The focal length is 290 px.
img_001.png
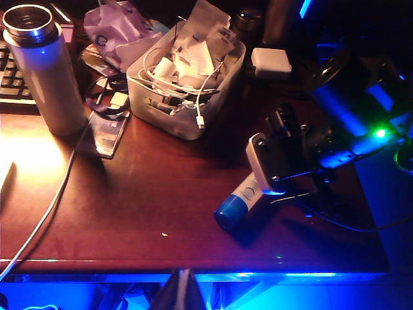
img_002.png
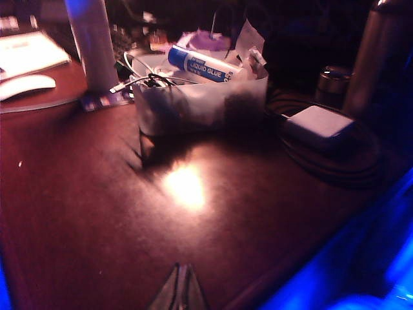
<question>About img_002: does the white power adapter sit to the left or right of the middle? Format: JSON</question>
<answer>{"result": "right"}</answer>
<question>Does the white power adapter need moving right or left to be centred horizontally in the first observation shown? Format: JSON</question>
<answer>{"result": "left"}</answer>
